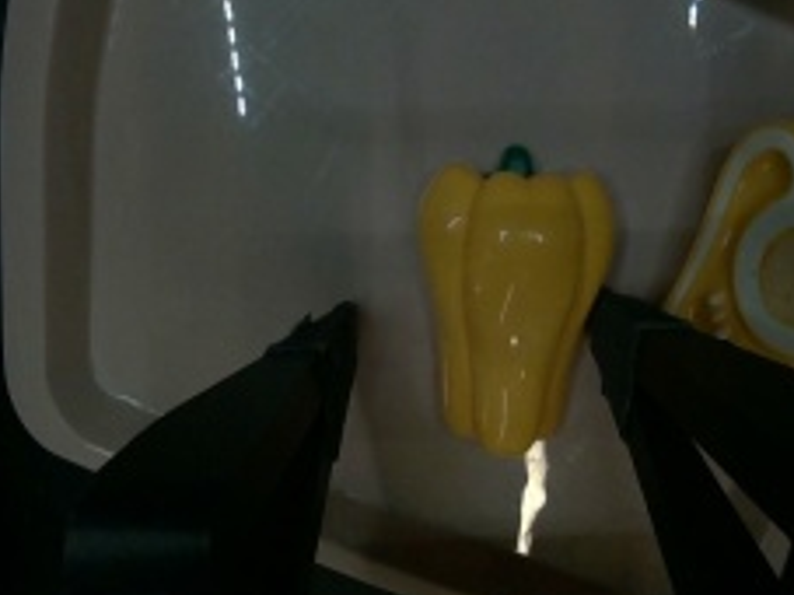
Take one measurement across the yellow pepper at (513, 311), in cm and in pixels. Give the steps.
Real size: about 4.1 cm
Opposite edges: (435, 311), (589, 311)
Apparent size = 589 - 435 = 154 px
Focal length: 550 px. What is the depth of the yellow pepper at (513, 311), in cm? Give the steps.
Distance from the camera = focal length * real size / apparent size = 550 * 4.1 / 154 = 14.6 cm
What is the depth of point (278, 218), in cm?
16.2
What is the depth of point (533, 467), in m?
0.169
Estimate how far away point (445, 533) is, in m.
0.176
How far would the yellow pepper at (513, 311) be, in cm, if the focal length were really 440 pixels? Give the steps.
Distance from the camera = focal length * real size / apparent size = 440 * 4.1 / 154 = 11.7 cm
